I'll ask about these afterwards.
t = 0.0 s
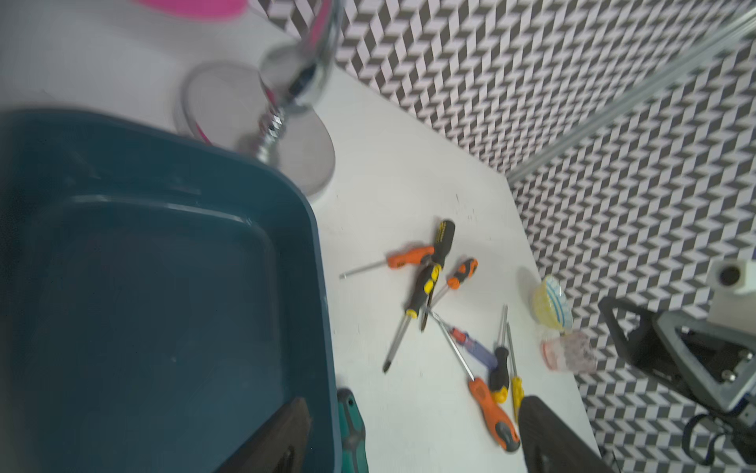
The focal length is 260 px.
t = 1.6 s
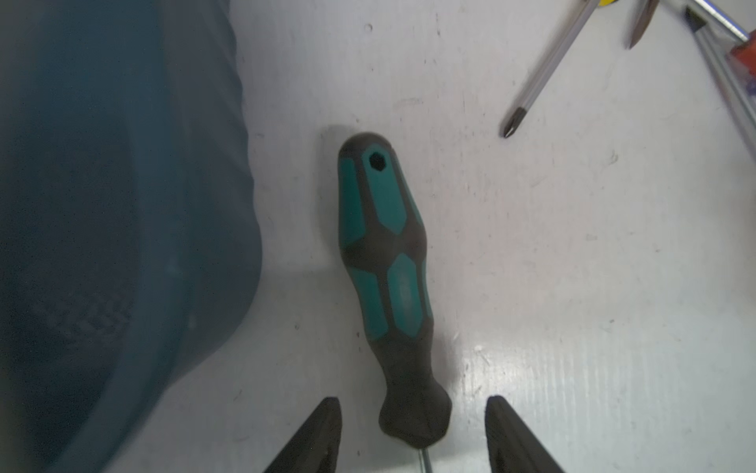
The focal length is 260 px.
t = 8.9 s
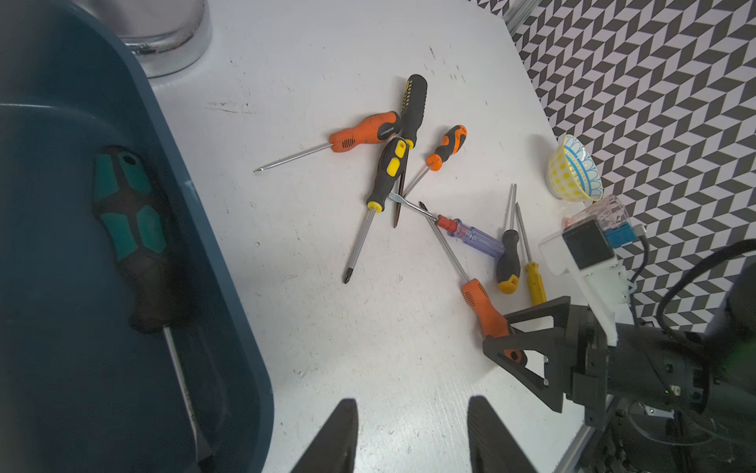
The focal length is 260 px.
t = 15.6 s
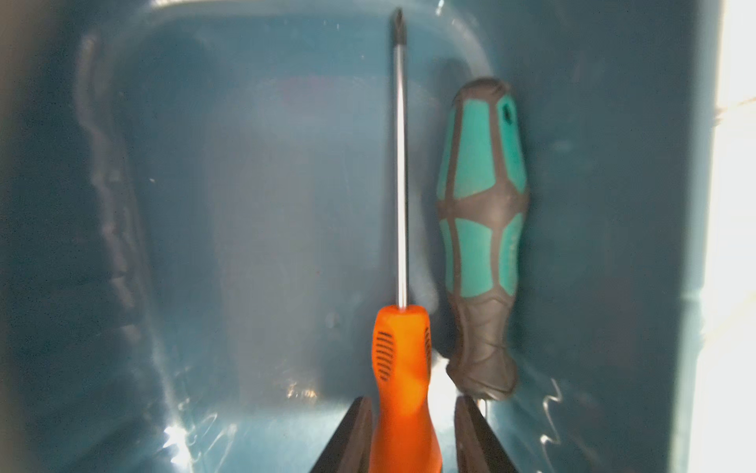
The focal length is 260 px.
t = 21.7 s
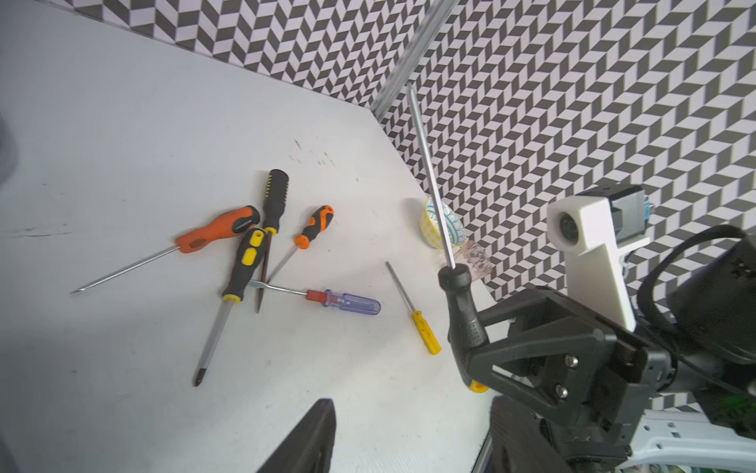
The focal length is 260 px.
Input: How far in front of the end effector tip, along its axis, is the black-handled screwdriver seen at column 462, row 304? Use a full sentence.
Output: Looking down the gripper's axis, the fingertips are behind the black-handled screwdriver seen at column 462, row 304 by 0.075 m.
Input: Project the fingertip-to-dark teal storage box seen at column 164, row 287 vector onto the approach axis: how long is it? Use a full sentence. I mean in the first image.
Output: For the fingertips to be even with the dark teal storage box seen at column 164, row 287, the arm must advance 0.098 m.
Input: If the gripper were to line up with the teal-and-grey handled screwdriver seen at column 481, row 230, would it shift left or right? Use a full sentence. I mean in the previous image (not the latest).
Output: Relative to the end effector, the teal-and-grey handled screwdriver seen at column 481, row 230 falls on the right.
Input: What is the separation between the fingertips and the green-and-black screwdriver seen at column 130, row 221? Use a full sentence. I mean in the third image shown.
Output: The straight-line distance between the gripper tips and the green-and-black screwdriver seen at column 130, row 221 is 0.161 m.
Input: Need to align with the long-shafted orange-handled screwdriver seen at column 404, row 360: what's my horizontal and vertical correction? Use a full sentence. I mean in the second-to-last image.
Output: For a straight-on approach to the long-shafted orange-handled screwdriver seen at column 404, row 360, shift the end effector 0.002 m to the right and 0.017 m up.
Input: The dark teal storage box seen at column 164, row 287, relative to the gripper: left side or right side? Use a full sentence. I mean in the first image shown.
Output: The side of the gripper that the dark teal storage box seen at column 164, row 287 is on is the left.
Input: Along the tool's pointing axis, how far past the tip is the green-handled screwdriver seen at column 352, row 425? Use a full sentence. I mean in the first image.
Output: Looking down the gripper's axis, the fingertips are behind the green-handled screwdriver seen at column 352, row 425 by 0.072 m.
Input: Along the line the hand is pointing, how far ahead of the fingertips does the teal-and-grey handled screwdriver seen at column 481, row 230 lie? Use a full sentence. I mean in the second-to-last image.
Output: Depth-wise, along the approach, the teal-and-grey handled screwdriver seen at column 481, row 230 lies in front of the fingers by 0.016 m.
